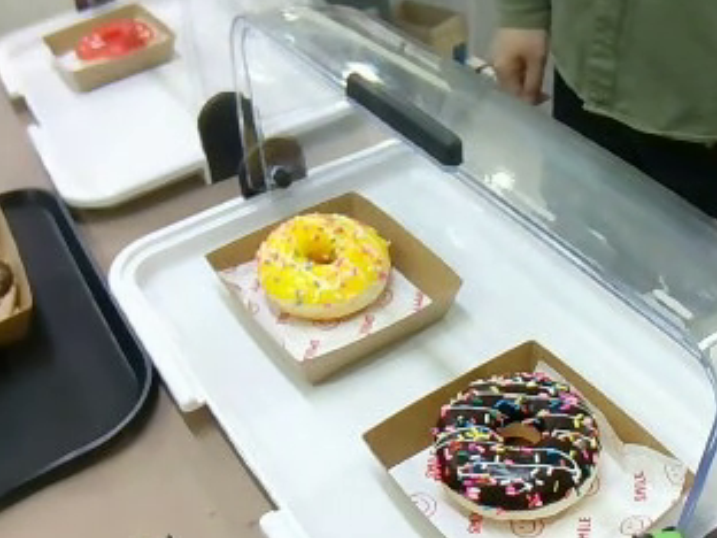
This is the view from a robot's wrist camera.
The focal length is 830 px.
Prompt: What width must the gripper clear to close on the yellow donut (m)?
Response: Approx. 0.092 metres.

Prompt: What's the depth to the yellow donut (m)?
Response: Approx. 0.570 metres.

